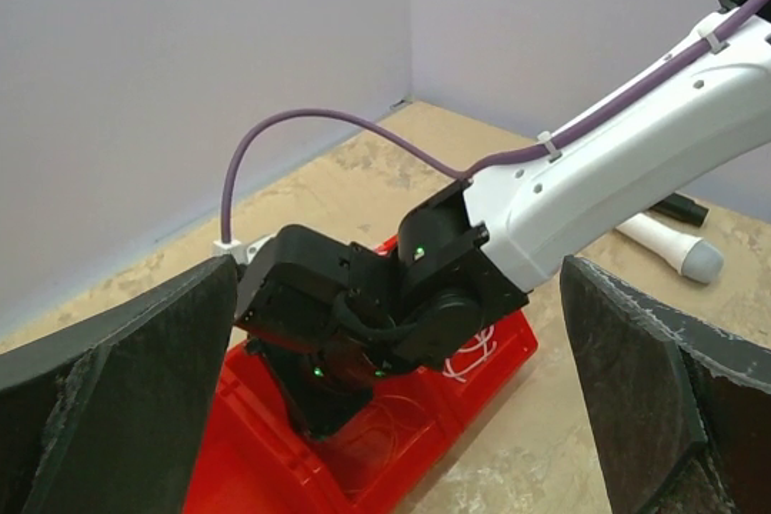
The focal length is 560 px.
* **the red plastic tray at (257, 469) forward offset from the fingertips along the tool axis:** 0.042 metres
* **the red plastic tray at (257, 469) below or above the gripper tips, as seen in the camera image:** below
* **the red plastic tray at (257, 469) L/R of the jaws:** left
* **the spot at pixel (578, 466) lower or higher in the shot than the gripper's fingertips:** lower
